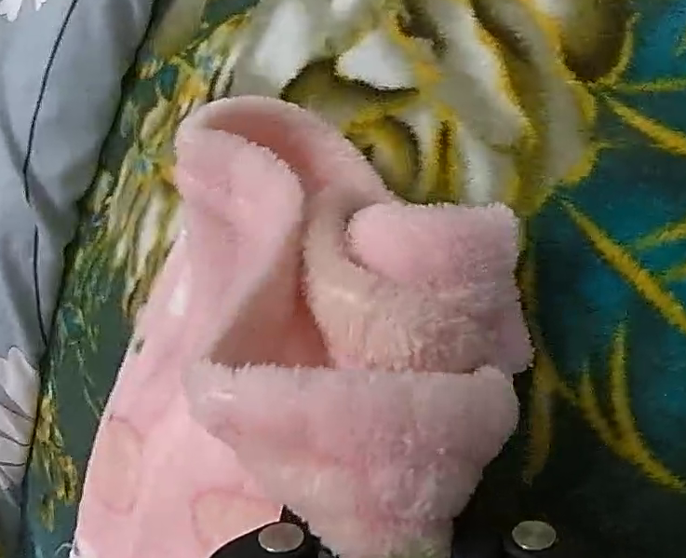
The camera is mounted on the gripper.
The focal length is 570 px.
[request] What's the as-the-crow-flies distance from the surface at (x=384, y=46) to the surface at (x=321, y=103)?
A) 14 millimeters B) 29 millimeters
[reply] B) 29 millimeters
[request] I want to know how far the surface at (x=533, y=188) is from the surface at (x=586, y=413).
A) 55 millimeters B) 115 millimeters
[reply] A) 55 millimeters
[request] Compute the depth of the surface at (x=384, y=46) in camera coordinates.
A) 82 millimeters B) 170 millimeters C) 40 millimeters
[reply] B) 170 millimeters
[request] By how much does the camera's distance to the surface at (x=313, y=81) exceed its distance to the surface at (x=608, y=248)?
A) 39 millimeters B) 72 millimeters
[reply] B) 72 millimeters
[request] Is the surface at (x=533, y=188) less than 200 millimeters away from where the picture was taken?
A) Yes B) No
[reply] A) Yes
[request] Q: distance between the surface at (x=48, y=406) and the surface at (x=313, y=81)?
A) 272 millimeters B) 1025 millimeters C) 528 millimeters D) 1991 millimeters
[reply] A) 272 millimeters
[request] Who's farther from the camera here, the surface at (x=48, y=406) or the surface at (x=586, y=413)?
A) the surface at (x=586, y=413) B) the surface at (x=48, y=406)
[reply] B) the surface at (x=48, y=406)
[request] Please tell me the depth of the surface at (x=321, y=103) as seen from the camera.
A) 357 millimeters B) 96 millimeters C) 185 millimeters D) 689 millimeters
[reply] C) 185 millimeters
